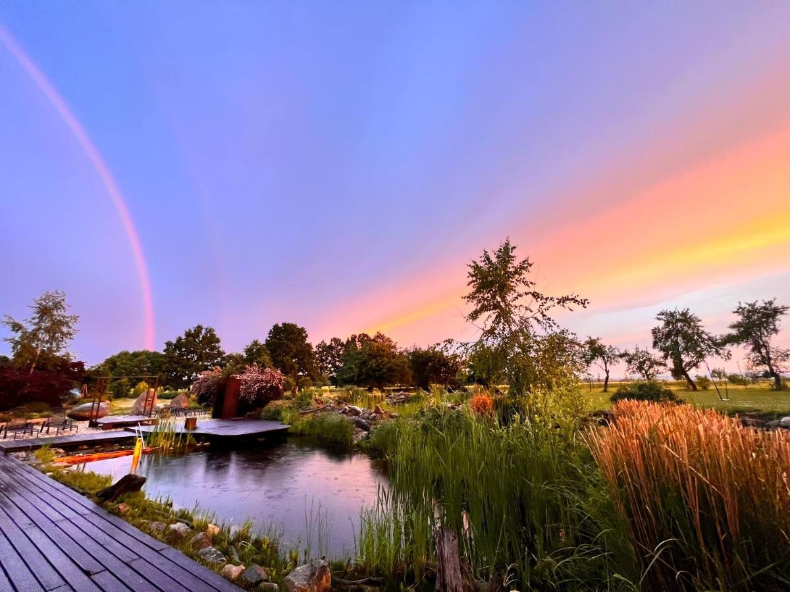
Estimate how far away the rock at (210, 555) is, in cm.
295.9
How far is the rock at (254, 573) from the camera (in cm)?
266.4
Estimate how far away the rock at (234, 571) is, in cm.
268.0
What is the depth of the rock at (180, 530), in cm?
335.2
